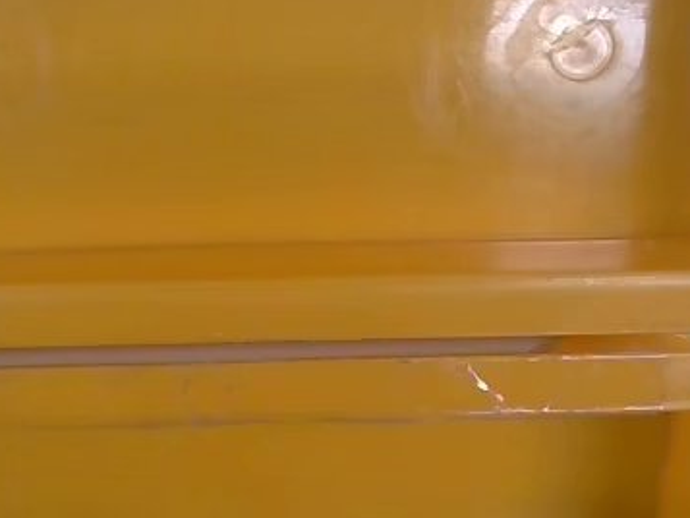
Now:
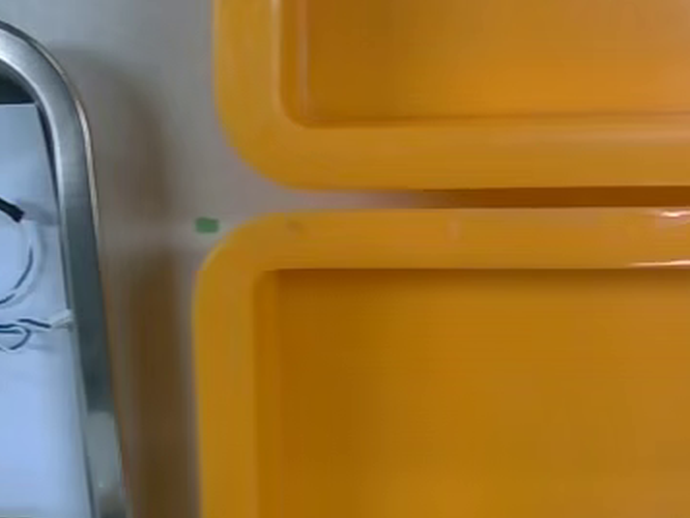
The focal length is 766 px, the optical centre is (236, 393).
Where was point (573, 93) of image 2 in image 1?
[21, 227]
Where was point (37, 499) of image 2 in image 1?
out of view
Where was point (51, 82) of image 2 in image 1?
out of view
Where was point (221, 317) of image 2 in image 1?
out of view
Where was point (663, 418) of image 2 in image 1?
out of view
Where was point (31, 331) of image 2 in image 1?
out of view
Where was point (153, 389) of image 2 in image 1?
out of view
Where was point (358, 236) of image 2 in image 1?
out of view
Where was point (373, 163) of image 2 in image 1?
out of view
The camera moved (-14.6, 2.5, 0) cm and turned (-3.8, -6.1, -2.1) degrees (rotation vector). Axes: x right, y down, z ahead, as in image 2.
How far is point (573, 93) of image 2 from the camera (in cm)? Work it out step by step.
Match in image 1: (21, 227)
Lens distortion: small
Without the rotation = (21, 227) rotated by (3.8, 6.1, 2.1) degrees = (111, 171)
Shift in x = 111 - 573 = -462 px
Pixels from centre = 111 - 236 = -125 px
Depth = (focal length × move right - pixels from centre × move ahead) / shift = (766 × (-14.6) - (-125) × 0) / (-462) = (-11183.6 - 0) / (-462) = -11183.6 / (-462) = 24.2 cm
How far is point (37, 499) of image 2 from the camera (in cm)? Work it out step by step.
Match in image 1: out of view, so can't triangulate
Depth ≈ 30.2 cm
